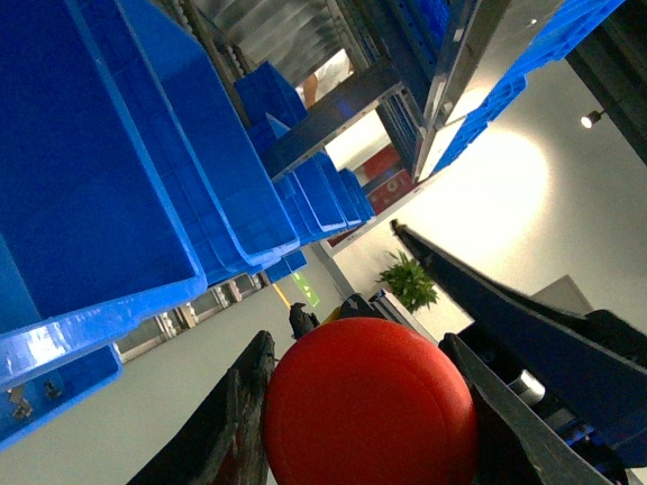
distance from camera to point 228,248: 46.4 cm
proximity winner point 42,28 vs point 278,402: point 278,402
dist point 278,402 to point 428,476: 2.8 cm
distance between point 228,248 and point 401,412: 40.4 cm
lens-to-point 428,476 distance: 7.4 cm
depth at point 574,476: 6.3 cm
